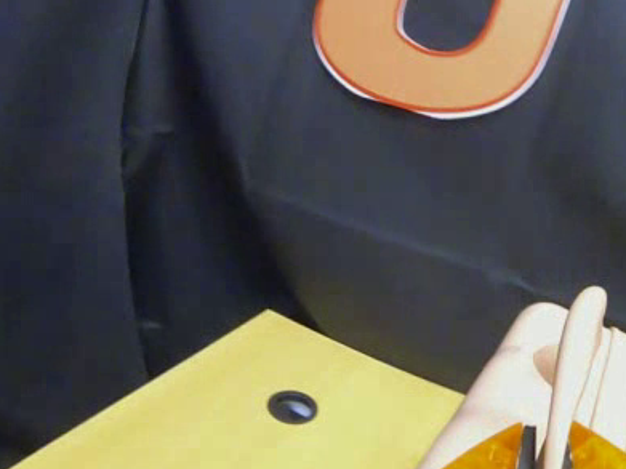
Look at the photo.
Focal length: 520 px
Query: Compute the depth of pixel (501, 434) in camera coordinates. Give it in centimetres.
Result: 13 cm
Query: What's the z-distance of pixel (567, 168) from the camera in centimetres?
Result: 41 cm
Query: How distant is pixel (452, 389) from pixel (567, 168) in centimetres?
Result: 32 cm
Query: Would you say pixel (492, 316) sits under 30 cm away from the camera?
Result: no
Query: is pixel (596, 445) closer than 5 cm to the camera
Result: no
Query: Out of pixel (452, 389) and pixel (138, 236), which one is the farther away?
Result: pixel (138, 236)
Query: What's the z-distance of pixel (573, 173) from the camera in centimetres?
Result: 41 cm
